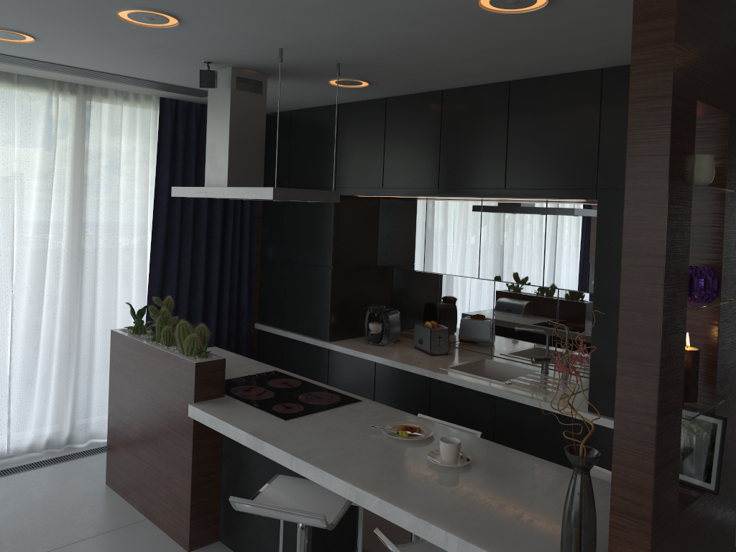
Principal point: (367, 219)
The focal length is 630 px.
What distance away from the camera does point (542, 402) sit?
3465mm

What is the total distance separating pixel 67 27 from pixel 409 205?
8.82 ft

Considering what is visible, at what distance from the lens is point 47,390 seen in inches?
172

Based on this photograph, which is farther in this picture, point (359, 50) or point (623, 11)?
point (359, 50)

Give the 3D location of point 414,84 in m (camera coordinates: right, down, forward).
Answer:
(0.29, -0.83, 3.92)

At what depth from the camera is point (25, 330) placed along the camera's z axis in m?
4.29

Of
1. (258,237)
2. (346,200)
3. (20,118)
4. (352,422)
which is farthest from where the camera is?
(258,237)

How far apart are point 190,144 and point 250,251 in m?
1.05

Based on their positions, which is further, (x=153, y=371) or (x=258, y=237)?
(x=258, y=237)

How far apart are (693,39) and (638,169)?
14.7 inches

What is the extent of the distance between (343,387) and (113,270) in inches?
74.1

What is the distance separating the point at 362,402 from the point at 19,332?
250cm

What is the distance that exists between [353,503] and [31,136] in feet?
10.5

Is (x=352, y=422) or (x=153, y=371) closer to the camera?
(x=352, y=422)

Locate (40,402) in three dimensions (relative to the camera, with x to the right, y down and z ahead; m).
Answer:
(-2.24, 1.25, 4.35)

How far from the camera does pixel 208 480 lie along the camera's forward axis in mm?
3270

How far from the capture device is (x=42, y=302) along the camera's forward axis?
4.29 m

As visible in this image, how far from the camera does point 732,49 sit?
1.88 m

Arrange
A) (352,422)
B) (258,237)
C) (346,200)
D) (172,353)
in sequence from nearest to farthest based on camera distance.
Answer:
(352,422)
(172,353)
(346,200)
(258,237)

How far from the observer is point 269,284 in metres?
5.32

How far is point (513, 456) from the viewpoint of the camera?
2.66 metres

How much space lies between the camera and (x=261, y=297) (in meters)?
5.40

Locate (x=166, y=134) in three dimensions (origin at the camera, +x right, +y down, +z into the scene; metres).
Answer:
(-1.54, -0.64, 4.83)
